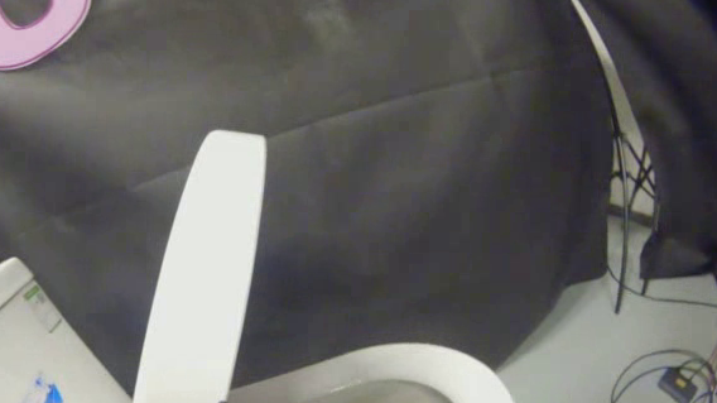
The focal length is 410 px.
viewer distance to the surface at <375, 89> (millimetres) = 672
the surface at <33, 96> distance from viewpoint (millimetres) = 539
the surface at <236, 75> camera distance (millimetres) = 620
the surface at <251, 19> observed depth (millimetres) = 603
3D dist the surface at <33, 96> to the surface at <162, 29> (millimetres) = 264
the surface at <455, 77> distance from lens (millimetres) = 689
